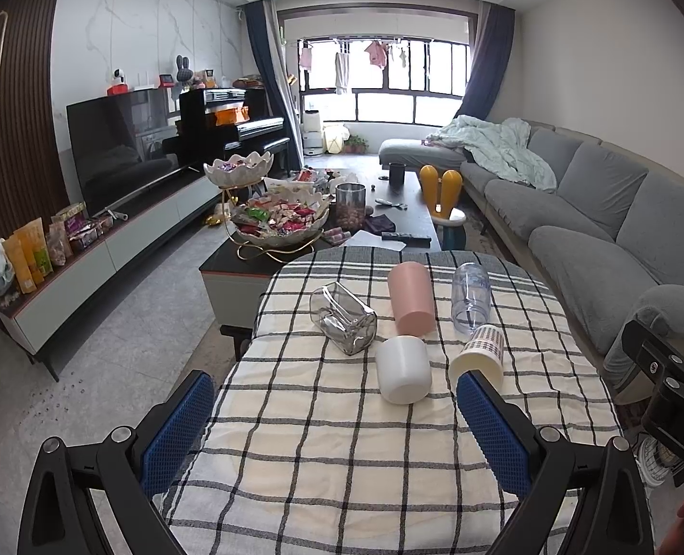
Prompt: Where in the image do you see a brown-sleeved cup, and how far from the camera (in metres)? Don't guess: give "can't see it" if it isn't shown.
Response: can't see it

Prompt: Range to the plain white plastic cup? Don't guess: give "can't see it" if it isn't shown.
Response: 0.32 m

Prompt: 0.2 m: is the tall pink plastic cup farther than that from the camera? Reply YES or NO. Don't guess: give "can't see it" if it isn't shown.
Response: YES

